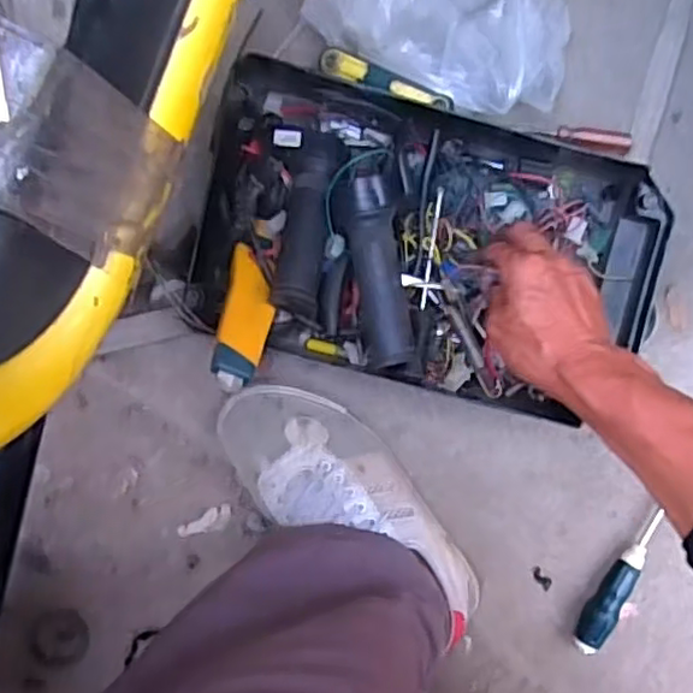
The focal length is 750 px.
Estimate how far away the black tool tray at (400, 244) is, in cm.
60.2
